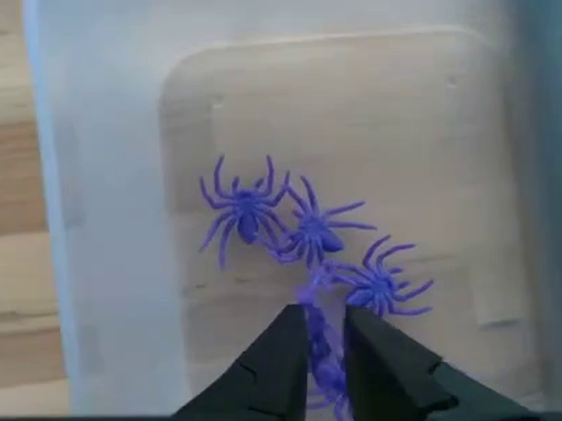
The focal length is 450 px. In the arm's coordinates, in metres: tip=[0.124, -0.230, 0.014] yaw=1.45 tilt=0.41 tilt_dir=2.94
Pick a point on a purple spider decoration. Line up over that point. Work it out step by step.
Purple spider decoration: at (311, 240)
Going straight down, the gripper lands at: (320, 312)
Gap right in the image ≈ -0.003 m
Gap up in the image ≈ 0.022 m
Image right, in the arm's axes = (cos(yaw), sin(yaw)) = (cos(1.45), sin(1.45)) = (0.121, 0.993)
Image up, in the arm's axes = (-sin(yaw), cos(yaw)) = (-0.993, 0.121)
Move = gap right × image right + gap up × image up = -0.003 × (0.121, 0.993) + 0.022 × (-0.993, 0.121) = (-0.022, 0.000) m
Goal = tip + move = (0.124, -0.230) + (-0.022, 0.000) = (0.102, -0.230) m
Length of the move = √((-0.022)² + 0.000²) = 0.022 m
Lined up before moving (within 0.02 m)? 0.022 ≥ 0.02, so no
